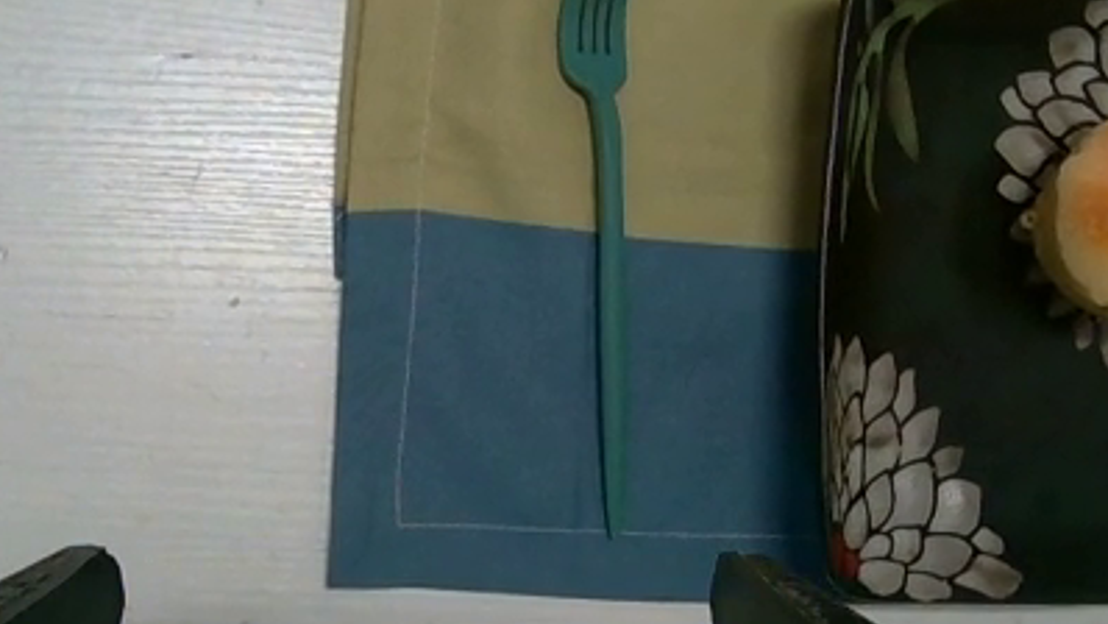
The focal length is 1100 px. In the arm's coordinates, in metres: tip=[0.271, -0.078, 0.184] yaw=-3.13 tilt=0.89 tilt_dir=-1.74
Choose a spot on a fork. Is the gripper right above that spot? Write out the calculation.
Fork: at (608, 193)
Spot straight below the gripper: (308, 504)
Offset right in the picture ~ 0.087 m
Offset up in the picture ~ 0.091 m
Picture right, in the arm's axes = (cos(yaw), sin(yaw)) = (cos(-3.13), sin(-3.13)) = (-1.000, -0.012)
Picture up, in the arm's axes = (-sin(yaw), cos(yaw)) = (0.012, -1.000)
Move = offset right * picture right + offset up * picture up = 0.087 * (-1.000, -0.012) + 0.091 * (0.012, -1.000) = (-0.086, -0.092) m
New position = tip + move = (0.271, -0.078) + (-0.086, -0.092) = (0.185, -0.170) m
Length of the move = sqrt((-0.086)**2 + (-0.092)**2) = 0.126 m
Lined up (within 0.02 m)? 0.126 >= 0.02, so no
